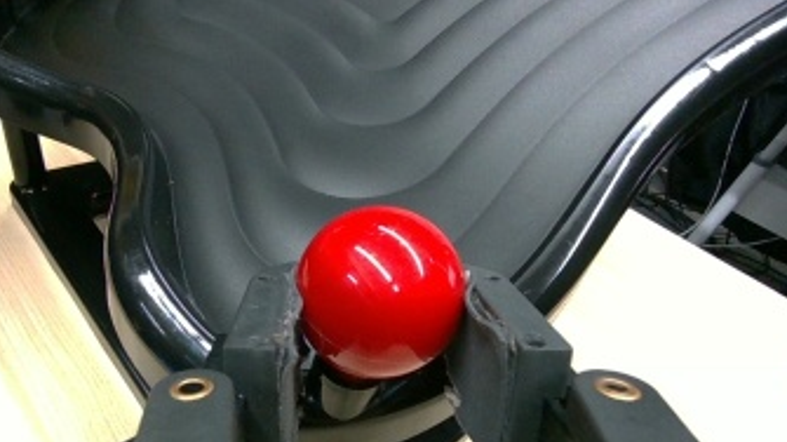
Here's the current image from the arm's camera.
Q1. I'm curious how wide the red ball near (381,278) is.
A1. 0.029 meters

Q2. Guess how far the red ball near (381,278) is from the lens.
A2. 0.085 meters

